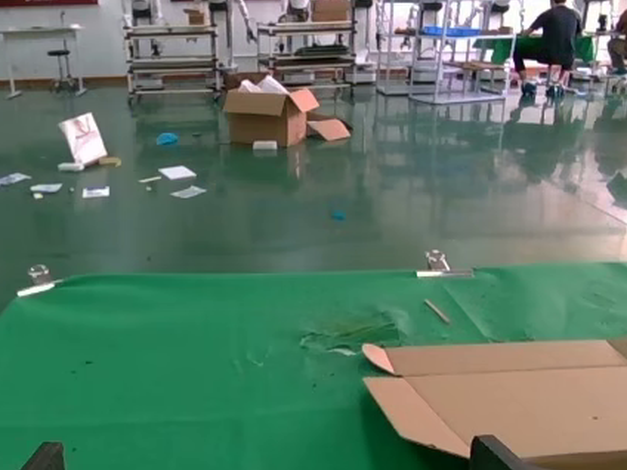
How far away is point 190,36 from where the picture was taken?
5307 mm

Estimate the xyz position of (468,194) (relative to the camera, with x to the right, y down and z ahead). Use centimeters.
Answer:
(85.8, -23.1, 336.5)

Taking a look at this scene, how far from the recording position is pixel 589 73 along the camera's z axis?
5.95m

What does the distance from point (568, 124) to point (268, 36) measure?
274.1cm

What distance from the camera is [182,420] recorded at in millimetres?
526

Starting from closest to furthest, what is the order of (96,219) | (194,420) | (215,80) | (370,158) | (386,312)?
(194,420) < (386,312) < (96,219) < (370,158) < (215,80)

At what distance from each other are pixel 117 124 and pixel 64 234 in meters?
2.25

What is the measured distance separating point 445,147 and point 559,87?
215.6 cm

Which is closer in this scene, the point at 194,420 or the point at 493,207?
the point at 194,420

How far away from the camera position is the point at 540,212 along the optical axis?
3.16 meters

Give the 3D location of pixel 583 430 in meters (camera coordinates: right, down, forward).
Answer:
(0.209, 0.152, 0.481)

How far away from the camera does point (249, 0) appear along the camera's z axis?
18.811 feet

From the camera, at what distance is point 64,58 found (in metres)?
5.69

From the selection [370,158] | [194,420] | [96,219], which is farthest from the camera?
[370,158]

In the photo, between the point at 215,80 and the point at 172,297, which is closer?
the point at 172,297

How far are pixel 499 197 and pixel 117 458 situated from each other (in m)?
3.14

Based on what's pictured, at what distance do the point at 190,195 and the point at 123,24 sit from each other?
3.28 metres

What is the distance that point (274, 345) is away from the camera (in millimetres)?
646

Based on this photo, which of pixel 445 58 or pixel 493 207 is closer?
pixel 493 207

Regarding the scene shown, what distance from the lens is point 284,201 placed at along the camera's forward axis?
10.481 ft

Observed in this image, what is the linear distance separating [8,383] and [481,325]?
538 millimetres

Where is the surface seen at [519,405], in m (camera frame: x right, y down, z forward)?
(0.175, 0.146, 0.523)

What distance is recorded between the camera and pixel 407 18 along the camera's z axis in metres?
5.81
